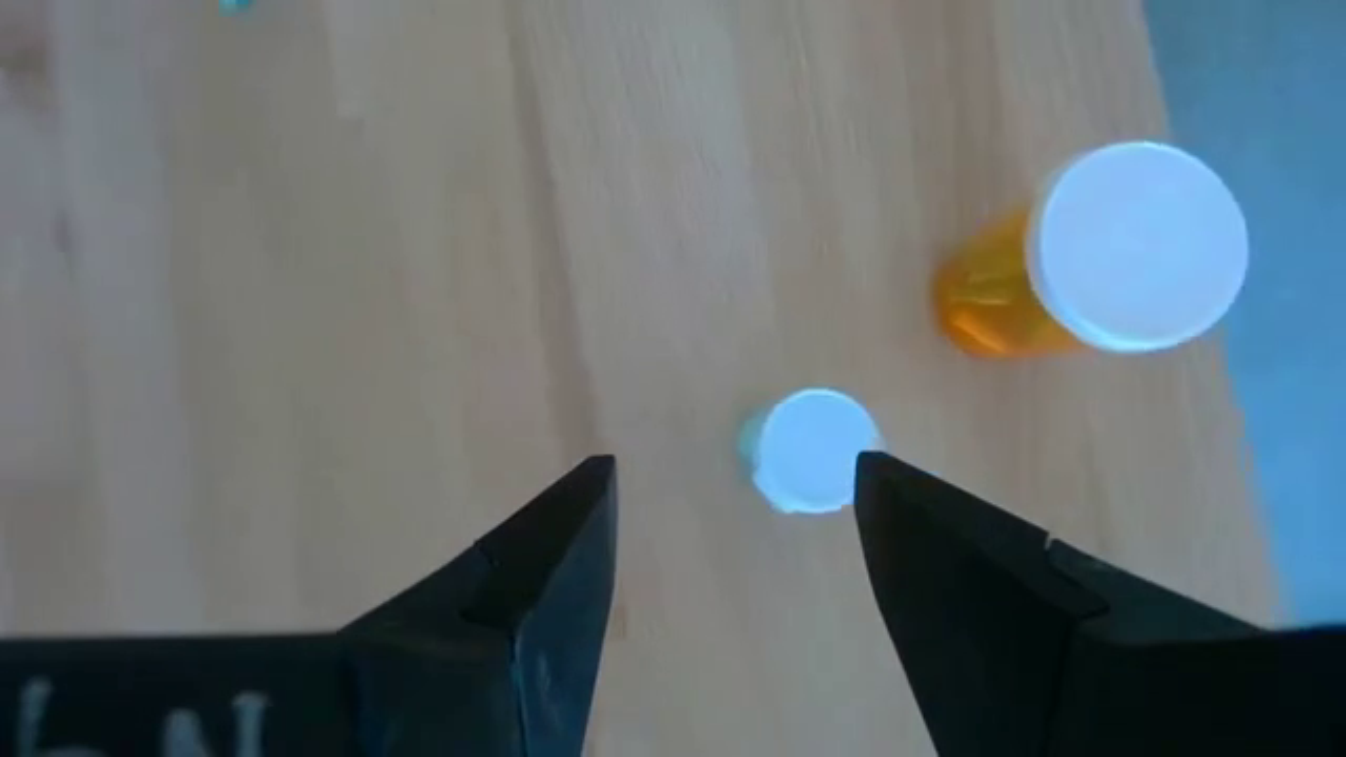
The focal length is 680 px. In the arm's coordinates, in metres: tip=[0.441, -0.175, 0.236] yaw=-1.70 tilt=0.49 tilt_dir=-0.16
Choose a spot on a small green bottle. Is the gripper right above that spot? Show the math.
Small green bottle: pixel (804, 451)
Going straight down, the gripper lands at: (696, 478)
Error right in the picture ≈ 0.018 m
Error up in the picture ≈ 0.007 m
Picture right, in the arm's axes = (cos(yaw), sin(yaw)) = (cos(-1.70), sin(-1.70)) = (-0.129, -0.992)
Picture up, in the arm's axes = (-sin(yaw), cos(yaw)) = (0.992, -0.129)
Move = error right × picture right + error up × picture up = 0.018 × (-0.129, -0.992) + 0.007 × (0.992, -0.129) = (0.005, -0.019) m
Target = tip + move = (0.441, -0.175) + (0.005, -0.019) = (0.446, -0.194) m
Distance to move = √(0.005² + (-0.019)²) = 0.01965 m
Lined up (within 0.02 m)? 0.01965 < 0.02, so yes
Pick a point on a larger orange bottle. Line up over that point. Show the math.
Larger orange bottle: pixel (1094, 261)
Going straight down, the gripper lands at: (696, 478)
Error right in the picture ≈ 0.078 m
Error up in the picture ≈ 0.046 m
Picture right, in the arm's axes = (cos(yaw), sin(yaw)) = (cos(-1.70), sin(-1.70)) = (-0.129, -0.992)
Picture up, in the arm's axes = (-sin(yaw), cos(yaw)) = (0.992, -0.129)
Move = error right × picture right + error up × picture up = 0.078 × (-0.129, -0.992) + 0.046 × (0.992, -0.129) = (0.036, -0.083) m
Target = tip + move = (0.441, -0.175) + (0.036, -0.083) = (0.477, -0.258) m
Distance to move = √(0.036² + (-0.083)²) = 0.090 m
Lined up before the move (within 0.02 m)? 0.090 ≥ 0.02, so no
